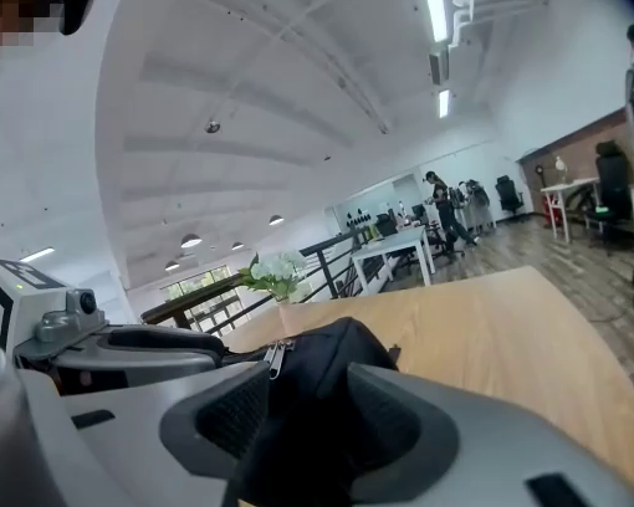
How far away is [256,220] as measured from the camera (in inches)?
240.80

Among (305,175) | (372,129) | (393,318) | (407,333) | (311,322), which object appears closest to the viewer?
(407,333)

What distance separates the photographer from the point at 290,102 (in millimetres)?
2937

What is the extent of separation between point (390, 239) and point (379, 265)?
96.0cm

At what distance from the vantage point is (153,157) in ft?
8.174

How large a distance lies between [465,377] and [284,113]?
4.209 m

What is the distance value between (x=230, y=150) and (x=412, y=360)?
4.497 metres

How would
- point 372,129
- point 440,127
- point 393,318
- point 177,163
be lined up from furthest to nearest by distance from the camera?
point 372,129 → point 440,127 → point 177,163 → point 393,318

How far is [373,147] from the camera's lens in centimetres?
505.6

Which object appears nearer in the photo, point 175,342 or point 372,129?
point 175,342

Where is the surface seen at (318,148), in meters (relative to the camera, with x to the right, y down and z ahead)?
(0.076, -2.887, 4.863)

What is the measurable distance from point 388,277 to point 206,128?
3.406 metres

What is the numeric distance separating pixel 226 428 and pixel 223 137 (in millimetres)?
4186

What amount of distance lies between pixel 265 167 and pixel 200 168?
169.2cm

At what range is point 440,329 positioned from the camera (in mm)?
336

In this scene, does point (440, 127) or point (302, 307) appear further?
point (440, 127)

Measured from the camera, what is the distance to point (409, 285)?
247.7cm

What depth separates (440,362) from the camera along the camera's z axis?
0.828 feet

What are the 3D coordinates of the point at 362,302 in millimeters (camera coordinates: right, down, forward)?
(165, 175, 652)

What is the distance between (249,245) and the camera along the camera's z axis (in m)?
6.049

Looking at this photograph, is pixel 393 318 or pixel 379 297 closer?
pixel 393 318

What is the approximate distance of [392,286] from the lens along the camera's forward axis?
2.692 m

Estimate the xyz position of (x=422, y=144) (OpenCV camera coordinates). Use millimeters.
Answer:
(2742, -2869, 4290)
